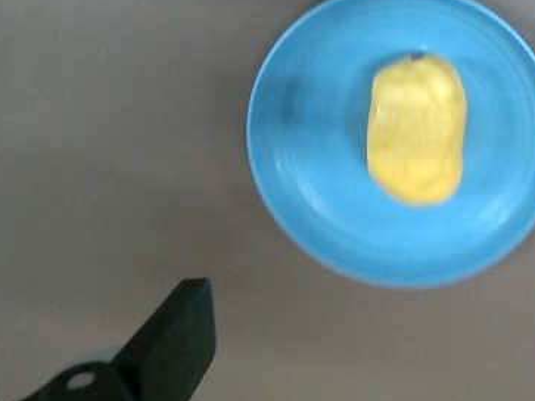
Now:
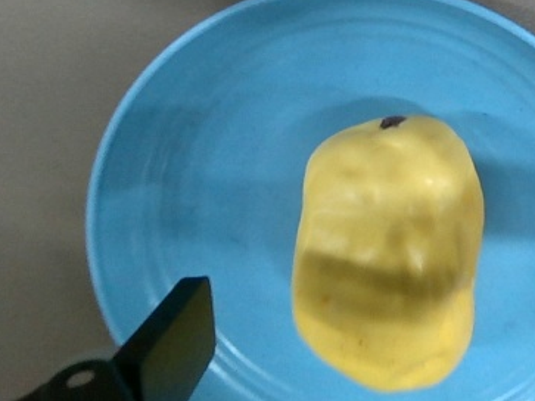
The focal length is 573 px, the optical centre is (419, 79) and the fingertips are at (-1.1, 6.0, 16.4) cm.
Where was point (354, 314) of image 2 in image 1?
[401, 155]
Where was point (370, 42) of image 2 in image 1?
[403, 18]
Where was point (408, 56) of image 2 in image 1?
[424, 24]
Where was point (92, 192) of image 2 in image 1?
[251, 104]
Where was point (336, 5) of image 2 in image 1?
out of view
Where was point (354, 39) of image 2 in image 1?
[394, 16]
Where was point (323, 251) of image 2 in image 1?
[385, 122]
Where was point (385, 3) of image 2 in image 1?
out of view
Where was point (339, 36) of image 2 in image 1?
[386, 15]
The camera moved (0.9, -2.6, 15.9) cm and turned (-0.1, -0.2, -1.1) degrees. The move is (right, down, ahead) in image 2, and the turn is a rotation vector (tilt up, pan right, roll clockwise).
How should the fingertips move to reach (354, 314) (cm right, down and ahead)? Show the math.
In image 1: (401, 155)
Lens distortion: small
With the camera's turn undone = (401, 155) rotated by (0.1, 0.2, 1.1) degrees = (402, 154)
Shift in y = 154 - 314 = -160 px
Pixels from centre = 154 - 79 = 75 px
Depth = (focal length · move down - pixels from centre · move ahead) / shift = (573 · (-2.6) - 75 · 15.9) / (-160) = (-1489.8 - 1192.5) / (-160) = -2682.3 / (-160) = 16.8 cm
Right of the camera = (x - centre x) · depth / focal length = (354 - 419) · 16.8 / 573 = -1.9 cm
Down from the camera = (y - centre y) · depth / focal length = (314 - 79) · 16.8 / 573 = 6.9 cm
Offset = (right, down, depth) - fingertips = (-1.9, 6.9, 16.8) - (-1.1, 6.0, 16.4) = (-0.8, 0.9, 0.4) cm
Between the fingers? maybe
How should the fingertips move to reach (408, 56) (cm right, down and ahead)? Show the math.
In image 1: (424, 24)
Lens distortion: small
With the camera's turn undone = (424, 24) rotated by (0.1, 0.2, 1.1) degrees = (427, 23)
Shift in y = 23 - 56 = -33 px
Pixels from centre = 23 - 79 = -56 px
Depth = (focal length · move down - pixels from centre · move ahead) / shift = (573 · (-2.6) - (-56) · 15.9) / (-33) = (-1489.8 - (-890.4)) / (-33) = -599.4 / (-33) = 18.2 cm
Right of the camera = (x - centre x) · depth / focal length = (408 - 419) · 18.2 / 573 = -0.3 cm
Down from the camera = (y - centre y) · depth / focal length = (56 - 79) · 18.2 / 573 = -0.7 cm
Offset = (right, down, depth) - fingertips = (-0.3, -0.7, 18.2) - (-1.1, 6.0, 16.4) = (0.8, -6.7, 1.8) cm
Between the fingers? no
